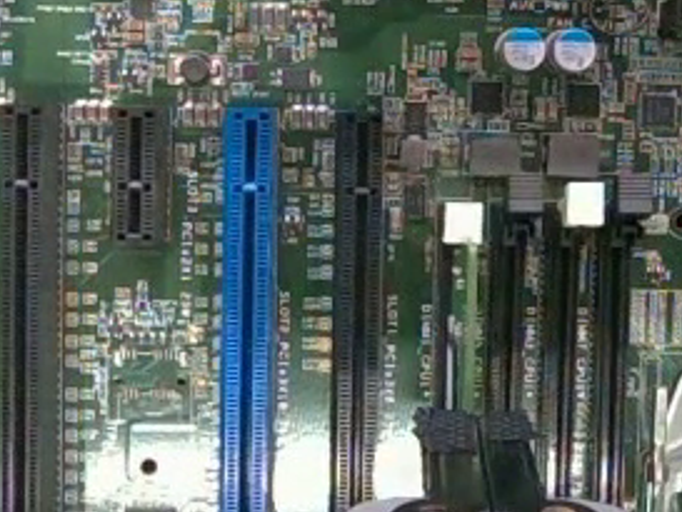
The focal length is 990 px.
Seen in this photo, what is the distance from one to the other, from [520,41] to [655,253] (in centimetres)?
5.0

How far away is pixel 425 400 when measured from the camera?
19.6 centimetres

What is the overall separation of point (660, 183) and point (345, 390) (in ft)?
0.240

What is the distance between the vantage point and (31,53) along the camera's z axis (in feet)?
0.622

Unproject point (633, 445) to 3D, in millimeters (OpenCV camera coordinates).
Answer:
(58, 37, 194)

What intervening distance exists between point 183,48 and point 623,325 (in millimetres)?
100

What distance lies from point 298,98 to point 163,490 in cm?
8.0

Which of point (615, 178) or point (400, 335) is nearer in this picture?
point (615, 178)

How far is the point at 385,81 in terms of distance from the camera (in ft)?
0.614

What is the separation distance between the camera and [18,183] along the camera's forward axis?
0.610 feet

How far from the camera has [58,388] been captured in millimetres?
198

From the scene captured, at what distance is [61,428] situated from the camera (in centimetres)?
20.0

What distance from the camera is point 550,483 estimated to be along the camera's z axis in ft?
0.635

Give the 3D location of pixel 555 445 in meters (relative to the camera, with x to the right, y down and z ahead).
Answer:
(0.042, 0.037, 0.194)

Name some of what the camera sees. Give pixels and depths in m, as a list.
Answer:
- green motherboard (141, 23): 0.188 m

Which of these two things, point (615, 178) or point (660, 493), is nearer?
point (615, 178)

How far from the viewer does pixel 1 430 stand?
0.195 meters
